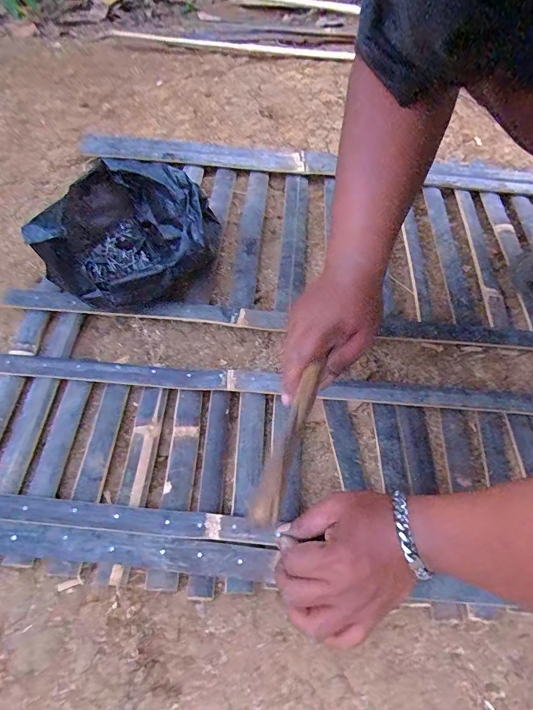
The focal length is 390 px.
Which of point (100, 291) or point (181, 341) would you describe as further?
point (181, 341)

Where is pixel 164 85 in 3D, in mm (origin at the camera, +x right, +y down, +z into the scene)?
(-207, -544, 796)

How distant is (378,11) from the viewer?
0.291m

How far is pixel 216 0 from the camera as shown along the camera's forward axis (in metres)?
1.083

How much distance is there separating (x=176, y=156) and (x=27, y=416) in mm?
465

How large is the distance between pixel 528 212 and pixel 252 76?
0.613 m

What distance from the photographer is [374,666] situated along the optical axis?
338 millimetres

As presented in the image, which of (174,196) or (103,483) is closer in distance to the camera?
(103,483)

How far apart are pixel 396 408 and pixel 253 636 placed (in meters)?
0.268

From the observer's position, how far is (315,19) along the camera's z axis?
105.5 centimetres

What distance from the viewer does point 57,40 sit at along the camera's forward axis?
0.901 metres

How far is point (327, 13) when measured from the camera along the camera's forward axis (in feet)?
3.528

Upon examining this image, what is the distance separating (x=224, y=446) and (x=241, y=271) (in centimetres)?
25.5

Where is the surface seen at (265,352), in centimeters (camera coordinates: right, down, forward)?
(-0.1, -0.4, 50.1)

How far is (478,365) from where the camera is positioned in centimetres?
49.9

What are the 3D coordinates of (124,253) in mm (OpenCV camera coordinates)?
(-191, -137, 532)

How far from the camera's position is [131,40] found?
0.843 meters

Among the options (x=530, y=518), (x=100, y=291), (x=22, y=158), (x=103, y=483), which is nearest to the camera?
(x=530, y=518)

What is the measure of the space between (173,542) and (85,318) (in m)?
0.294

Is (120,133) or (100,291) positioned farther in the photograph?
(120,133)

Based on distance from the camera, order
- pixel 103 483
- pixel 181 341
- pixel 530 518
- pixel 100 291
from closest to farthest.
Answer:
pixel 530 518
pixel 103 483
pixel 100 291
pixel 181 341

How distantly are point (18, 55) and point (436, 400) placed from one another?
3.581 feet

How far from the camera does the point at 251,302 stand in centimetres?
52.6
